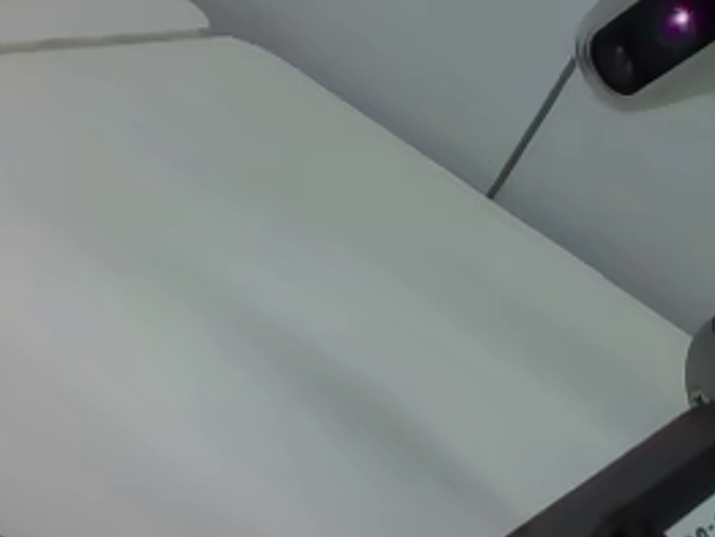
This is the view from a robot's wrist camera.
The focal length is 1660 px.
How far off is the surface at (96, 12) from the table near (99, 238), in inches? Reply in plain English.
Best guess: 9.3in.

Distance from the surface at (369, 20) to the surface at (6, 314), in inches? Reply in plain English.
About 16.4in apart.

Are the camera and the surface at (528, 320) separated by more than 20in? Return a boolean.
true

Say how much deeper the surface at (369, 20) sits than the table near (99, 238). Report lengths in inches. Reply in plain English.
Looks like 11.7in.

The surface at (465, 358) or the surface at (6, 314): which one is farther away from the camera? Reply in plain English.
The surface at (465, 358) sits farther back.

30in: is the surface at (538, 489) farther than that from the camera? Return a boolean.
false

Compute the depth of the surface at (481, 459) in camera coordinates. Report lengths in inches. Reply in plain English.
22.4in, roughly.

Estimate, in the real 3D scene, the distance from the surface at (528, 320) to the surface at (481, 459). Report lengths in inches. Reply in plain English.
I get 6.1in.

